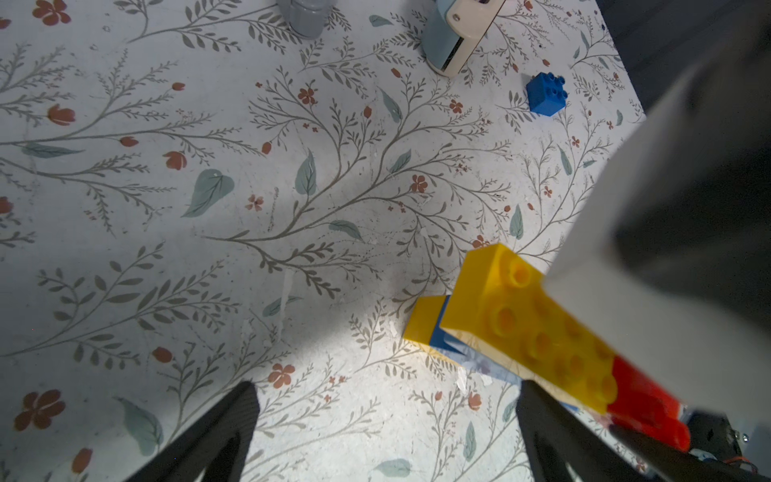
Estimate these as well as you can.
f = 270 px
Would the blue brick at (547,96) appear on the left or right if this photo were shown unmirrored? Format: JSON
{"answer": "right"}
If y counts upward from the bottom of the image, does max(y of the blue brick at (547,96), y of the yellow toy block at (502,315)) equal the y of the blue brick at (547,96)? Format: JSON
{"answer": "yes"}
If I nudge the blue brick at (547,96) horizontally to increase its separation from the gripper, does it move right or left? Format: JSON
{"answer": "right"}
